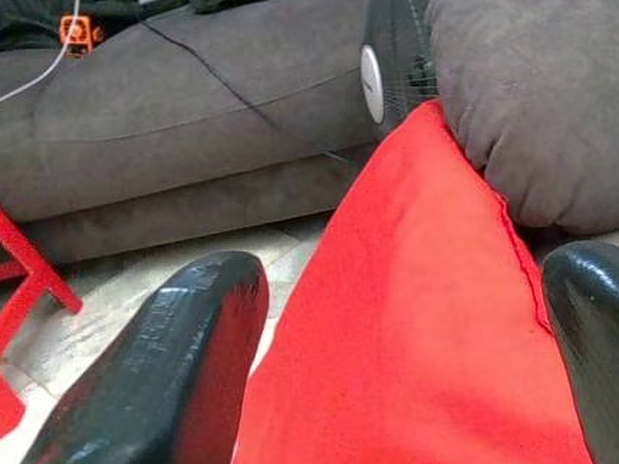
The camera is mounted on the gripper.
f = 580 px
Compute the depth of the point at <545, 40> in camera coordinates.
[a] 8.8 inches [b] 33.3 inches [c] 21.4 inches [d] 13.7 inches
d

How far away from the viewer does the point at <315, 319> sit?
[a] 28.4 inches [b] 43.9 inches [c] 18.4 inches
c

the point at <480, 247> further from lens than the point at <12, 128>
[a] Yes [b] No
b

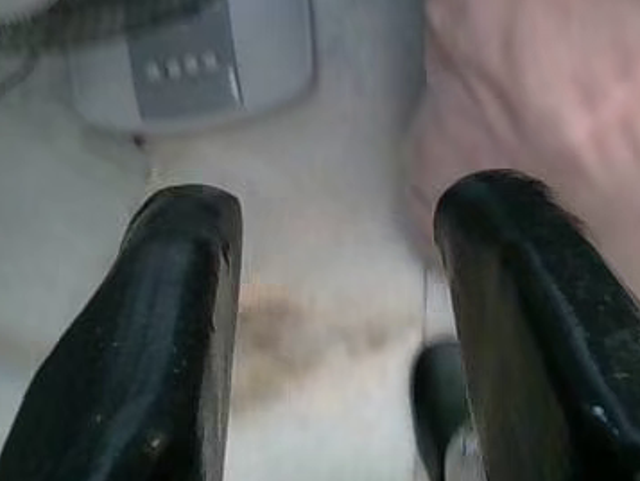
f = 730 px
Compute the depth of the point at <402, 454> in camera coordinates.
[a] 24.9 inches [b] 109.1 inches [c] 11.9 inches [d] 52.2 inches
a

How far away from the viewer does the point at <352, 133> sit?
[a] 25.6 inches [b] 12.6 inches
a

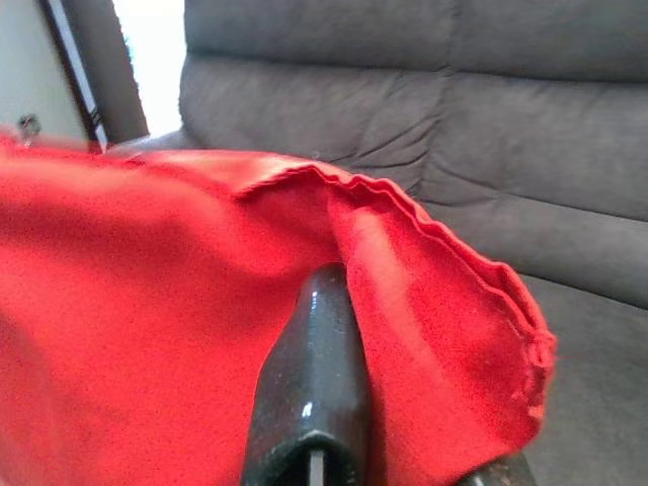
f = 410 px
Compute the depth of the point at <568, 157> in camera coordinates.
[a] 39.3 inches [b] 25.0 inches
b

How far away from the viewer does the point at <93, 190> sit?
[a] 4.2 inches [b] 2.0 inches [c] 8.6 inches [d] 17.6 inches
a

